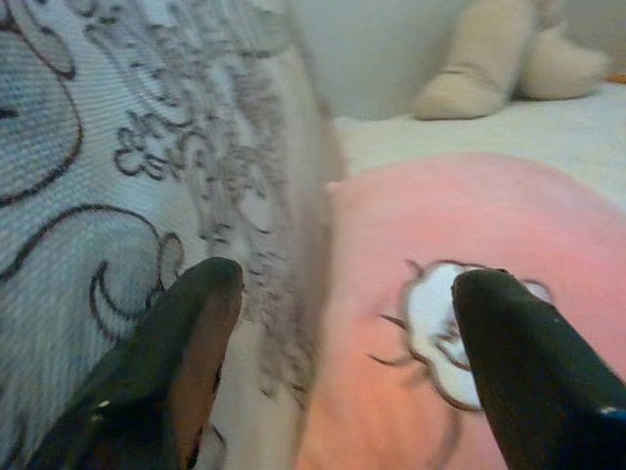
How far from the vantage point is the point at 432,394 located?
0.640ft

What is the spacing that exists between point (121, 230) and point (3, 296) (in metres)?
0.033

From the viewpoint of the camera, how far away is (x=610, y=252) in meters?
0.255

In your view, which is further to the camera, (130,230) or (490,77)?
(490,77)

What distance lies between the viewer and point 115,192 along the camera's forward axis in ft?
0.339

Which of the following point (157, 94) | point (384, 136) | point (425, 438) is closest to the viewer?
point (157, 94)

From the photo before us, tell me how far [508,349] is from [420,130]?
86.8 centimetres

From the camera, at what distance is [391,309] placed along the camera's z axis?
239 millimetres

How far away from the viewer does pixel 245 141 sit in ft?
0.739

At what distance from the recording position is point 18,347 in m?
0.071

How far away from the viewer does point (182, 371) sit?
0.064m

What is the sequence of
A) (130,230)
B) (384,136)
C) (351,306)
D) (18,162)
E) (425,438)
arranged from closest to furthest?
(18,162) < (130,230) < (425,438) < (351,306) < (384,136)

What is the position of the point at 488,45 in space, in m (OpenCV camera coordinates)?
(0.385, -0.421, 0.885)

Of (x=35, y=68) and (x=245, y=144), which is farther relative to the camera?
(x=245, y=144)

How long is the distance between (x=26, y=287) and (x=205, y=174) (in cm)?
9.1

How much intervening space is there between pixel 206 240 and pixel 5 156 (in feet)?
0.240

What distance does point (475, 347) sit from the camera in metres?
0.092

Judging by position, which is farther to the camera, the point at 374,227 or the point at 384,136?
the point at 384,136

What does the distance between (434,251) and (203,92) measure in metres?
0.176

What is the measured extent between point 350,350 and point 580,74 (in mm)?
985

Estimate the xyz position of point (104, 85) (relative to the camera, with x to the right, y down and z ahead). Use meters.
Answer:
(-0.059, -0.041, 0.111)

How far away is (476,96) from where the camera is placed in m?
0.896

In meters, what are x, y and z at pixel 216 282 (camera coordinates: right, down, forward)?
(-0.021, 0.010, 0.086)
